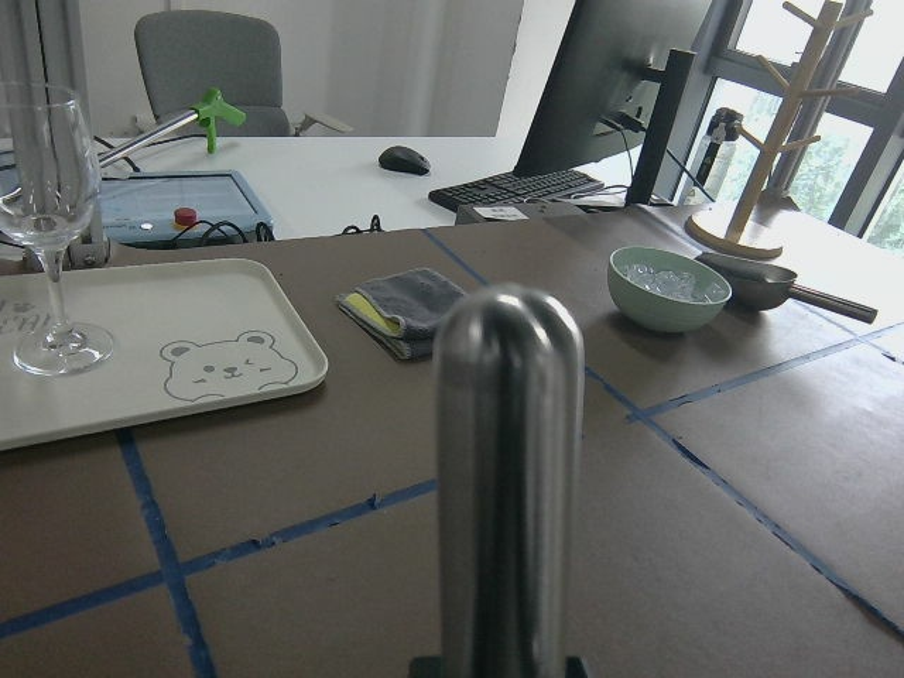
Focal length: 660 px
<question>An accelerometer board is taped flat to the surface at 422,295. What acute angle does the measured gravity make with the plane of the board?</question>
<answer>88 deg.</answer>
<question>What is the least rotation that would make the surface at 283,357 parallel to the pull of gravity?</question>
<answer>89 deg.</answer>
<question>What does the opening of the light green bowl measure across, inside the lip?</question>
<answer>5.0 inches.</answer>
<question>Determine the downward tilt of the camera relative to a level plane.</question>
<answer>31 deg.</answer>
